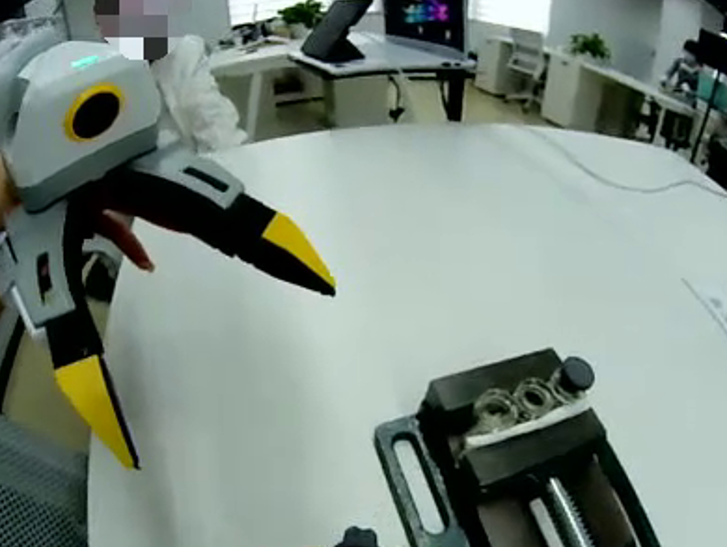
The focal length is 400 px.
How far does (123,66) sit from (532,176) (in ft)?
1.626

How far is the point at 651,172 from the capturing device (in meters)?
0.613

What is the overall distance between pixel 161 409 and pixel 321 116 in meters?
3.360

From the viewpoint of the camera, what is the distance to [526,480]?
151mm

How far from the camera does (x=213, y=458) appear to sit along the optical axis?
0.195m

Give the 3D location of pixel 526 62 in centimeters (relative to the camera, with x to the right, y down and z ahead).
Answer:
(169.4, -233.6, 353.7)

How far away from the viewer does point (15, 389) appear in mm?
1025

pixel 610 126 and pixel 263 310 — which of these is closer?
pixel 263 310

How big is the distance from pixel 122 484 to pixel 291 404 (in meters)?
0.119

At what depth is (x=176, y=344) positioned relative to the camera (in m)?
0.263

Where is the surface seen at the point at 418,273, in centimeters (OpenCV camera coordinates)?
(4.5, -0.1, 32.3)

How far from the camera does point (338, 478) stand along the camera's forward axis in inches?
7.41

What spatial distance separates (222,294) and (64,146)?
0.638 feet

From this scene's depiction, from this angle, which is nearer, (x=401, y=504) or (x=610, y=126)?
(x=401, y=504)

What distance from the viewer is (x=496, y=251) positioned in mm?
352

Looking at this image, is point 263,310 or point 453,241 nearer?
point 263,310

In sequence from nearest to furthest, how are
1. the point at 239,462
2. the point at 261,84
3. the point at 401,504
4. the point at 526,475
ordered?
the point at 526,475
the point at 401,504
the point at 239,462
the point at 261,84

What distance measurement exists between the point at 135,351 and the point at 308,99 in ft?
13.014

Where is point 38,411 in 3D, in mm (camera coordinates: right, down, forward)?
(-1127, 400, 959)

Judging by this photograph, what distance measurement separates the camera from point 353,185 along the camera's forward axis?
449 mm

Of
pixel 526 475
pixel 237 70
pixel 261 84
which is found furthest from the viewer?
pixel 261 84

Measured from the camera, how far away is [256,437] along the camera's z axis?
0.207 meters

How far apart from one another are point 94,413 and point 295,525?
115 mm
